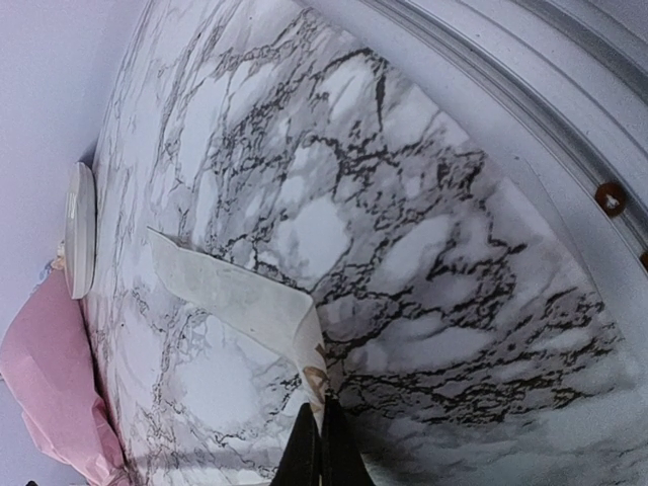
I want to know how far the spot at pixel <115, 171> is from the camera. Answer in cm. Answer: 28.9 centimetres
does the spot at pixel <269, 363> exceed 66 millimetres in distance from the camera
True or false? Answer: true
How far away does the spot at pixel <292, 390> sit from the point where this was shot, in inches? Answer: 4.3 inches
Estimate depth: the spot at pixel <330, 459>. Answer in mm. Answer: 65 millimetres
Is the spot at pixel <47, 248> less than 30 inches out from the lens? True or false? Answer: true
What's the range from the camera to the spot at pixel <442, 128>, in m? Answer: 0.074 metres
